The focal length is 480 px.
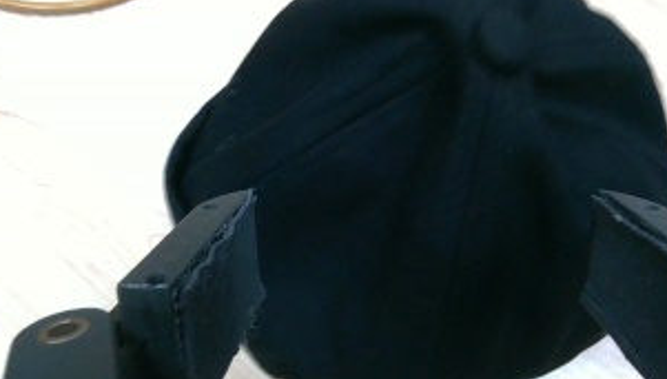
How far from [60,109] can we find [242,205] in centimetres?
18.2

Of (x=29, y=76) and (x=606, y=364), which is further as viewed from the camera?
(x=29, y=76)

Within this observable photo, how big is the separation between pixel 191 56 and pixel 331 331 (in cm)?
16.2

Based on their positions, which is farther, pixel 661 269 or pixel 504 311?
pixel 504 311

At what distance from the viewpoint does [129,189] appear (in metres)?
0.22

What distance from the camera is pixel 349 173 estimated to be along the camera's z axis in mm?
127

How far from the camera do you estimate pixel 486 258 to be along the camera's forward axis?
0.12 meters

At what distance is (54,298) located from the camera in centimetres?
20.9

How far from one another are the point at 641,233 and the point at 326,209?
79 millimetres

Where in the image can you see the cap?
[424, 178]

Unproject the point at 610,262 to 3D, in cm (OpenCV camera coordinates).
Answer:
(5.1, 1.4, 8.4)

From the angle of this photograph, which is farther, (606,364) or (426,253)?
(606,364)

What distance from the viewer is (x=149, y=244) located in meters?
0.22

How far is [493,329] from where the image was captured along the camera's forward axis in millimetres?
126

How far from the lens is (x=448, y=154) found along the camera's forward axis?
0.369 ft

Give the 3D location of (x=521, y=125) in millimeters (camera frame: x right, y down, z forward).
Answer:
(46, -16, 114)

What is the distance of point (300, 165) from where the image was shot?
0.13 metres
